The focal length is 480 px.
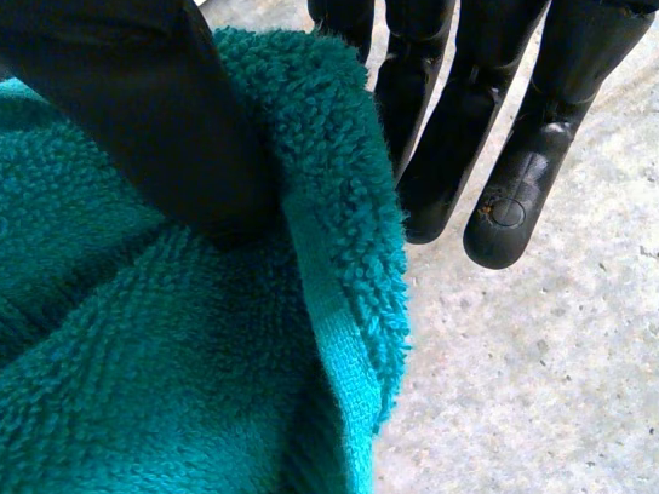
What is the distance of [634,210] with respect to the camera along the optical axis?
0.565 m

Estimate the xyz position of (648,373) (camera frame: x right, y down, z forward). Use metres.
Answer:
(0.366, 0.145, 0.526)

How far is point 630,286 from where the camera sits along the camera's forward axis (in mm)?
550

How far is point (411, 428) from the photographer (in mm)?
604

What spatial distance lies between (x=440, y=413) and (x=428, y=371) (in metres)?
0.054

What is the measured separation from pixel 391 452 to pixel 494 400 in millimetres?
148

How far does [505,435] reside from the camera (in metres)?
0.564

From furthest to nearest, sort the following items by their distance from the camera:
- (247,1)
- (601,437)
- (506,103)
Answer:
(247,1)
(506,103)
(601,437)

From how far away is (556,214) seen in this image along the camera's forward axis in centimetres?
59.4

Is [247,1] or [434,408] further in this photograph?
[247,1]

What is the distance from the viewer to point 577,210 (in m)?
0.587

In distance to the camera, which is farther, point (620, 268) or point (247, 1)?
point (247, 1)

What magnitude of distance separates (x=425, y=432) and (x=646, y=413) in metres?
0.253

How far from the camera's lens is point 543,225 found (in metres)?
0.597

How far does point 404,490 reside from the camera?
0.592 metres

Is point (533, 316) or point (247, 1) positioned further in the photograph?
point (247, 1)

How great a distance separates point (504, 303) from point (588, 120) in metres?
0.262

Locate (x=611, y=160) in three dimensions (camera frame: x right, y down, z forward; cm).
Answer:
(35.4, -10.9, 58.4)

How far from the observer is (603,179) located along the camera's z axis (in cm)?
58.3

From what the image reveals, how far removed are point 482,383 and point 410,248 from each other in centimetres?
19.8

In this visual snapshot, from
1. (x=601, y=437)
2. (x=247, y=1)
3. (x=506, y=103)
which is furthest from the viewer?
(x=247, y=1)

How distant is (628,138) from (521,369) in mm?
320

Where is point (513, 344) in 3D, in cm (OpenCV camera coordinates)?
(22.8, 12.1, 58.2)
